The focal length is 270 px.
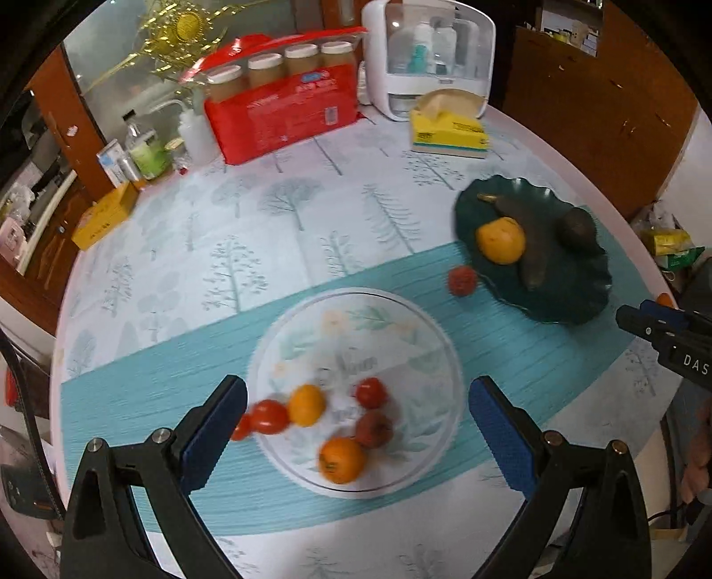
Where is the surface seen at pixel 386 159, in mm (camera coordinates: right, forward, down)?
(52, 403, -233)

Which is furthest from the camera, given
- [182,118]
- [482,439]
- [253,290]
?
[182,118]

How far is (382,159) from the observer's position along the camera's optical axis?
0.403 m

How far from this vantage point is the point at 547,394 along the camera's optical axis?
21.4 cm

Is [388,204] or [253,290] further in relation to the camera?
[388,204]

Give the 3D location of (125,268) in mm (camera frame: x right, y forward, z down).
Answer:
(-387, 340, -56)

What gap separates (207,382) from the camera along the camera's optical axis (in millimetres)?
247

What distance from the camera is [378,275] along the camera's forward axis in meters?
0.294

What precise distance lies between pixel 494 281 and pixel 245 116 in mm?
442

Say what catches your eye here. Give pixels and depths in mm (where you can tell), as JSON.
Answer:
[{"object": "clear plate", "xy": [402, 338]}, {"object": "desk", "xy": [266, 222], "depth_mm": 348}]

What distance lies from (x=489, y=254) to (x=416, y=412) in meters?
0.179

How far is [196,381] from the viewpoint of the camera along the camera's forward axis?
247mm

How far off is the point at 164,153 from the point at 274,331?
510mm

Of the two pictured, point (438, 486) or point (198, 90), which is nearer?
point (438, 486)

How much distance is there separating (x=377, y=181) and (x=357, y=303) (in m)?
0.203

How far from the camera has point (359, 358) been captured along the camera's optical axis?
0.251 m

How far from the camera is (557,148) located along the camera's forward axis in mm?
1283

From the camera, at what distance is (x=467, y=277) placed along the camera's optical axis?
25.5cm
